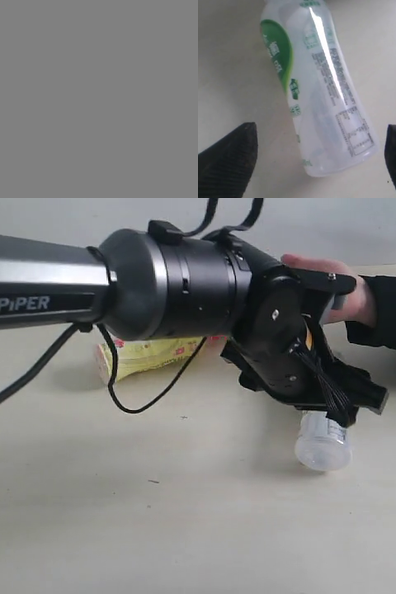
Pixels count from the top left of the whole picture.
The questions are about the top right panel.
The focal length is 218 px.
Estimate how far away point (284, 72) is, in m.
0.167
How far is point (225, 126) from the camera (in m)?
0.197
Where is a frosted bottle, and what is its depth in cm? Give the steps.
Location: (318, 87)
Edges: (281, 84), (345, 63)
Size in pixels = √((345 - 281)² + (84 - 63)²) = 67 px
Physical size ≈ 5.3 cm
Depth = focal length × physical size / size in pixels = 218 × 5.3 / 67 = 17.2 cm
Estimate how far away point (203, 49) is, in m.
0.206
